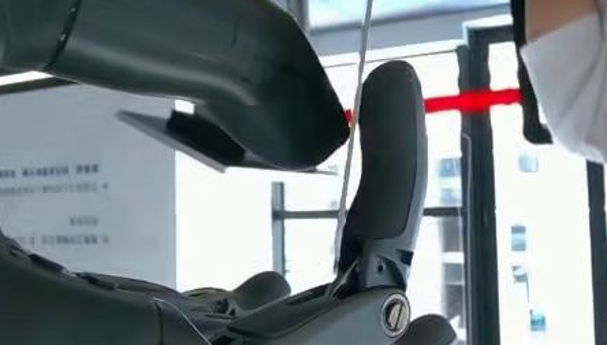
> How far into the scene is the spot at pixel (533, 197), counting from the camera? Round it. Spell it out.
two hundred ninety-seven centimetres
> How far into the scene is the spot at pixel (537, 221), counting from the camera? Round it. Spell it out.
two hundred ninety-five centimetres
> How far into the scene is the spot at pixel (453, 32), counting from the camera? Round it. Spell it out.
three hundred twenty-three centimetres
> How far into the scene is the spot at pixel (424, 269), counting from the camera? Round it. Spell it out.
three hundred nineteen centimetres
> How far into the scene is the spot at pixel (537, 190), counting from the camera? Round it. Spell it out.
two hundred ninety-six centimetres
